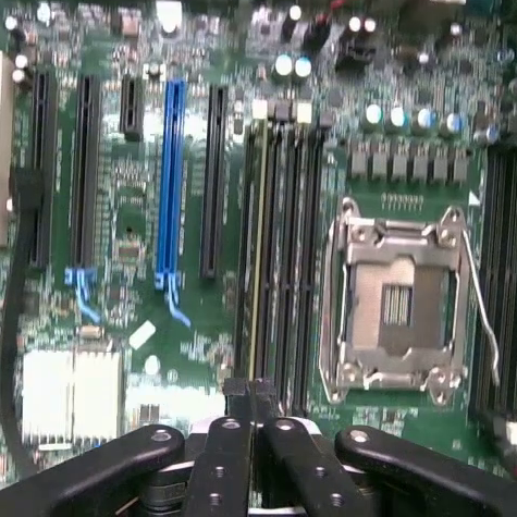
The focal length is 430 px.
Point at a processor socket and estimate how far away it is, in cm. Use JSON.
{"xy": [398, 300], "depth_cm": 21.5}
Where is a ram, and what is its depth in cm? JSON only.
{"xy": [257, 245], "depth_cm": 21.0}
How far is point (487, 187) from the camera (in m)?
0.218
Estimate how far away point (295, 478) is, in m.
0.084
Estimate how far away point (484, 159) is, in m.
0.219
